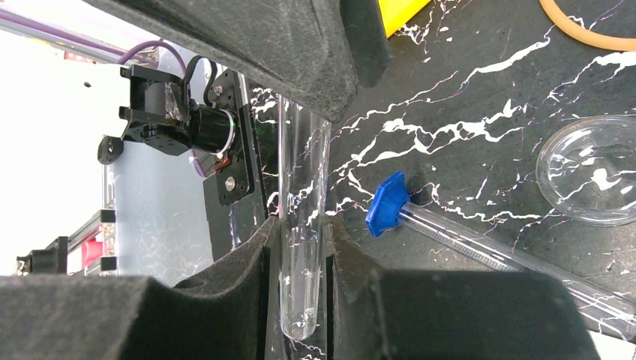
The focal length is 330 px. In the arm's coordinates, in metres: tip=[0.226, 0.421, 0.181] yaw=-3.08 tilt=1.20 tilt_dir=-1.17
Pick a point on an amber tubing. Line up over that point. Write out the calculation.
Amber tubing: at (619, 44)
Spot straight below the gripper: (431, 232)
Gap right in the image ≈ 0.132 m
Gap up in the image ≈ 0.111 m
Image right, in the arm's axes = (cos(yaw), sin(yaw)) = (cos(-3.08), sin(-3.08)) = (-0.998, -0.062)
Image up, in the arm's axes = (-sin(yaw), cos(yaw)) = (0.062, -0.998)
Move = gap right × image right + gap up × image up = 0.132 × (-0.998, -0.062) + 0.111 × (0.062, -0.998) = (-0.125, -0.119) m
Goal = tip + move = (0.226, 0.421) + (-0.125, -0.119) = (0.101, 0.302) m
Length of the move = √((-0.125)² + (-0.119)²) = 0.173 m
Lined up already (within 0.02 m)? 0.173 ≥ 0.02, so no
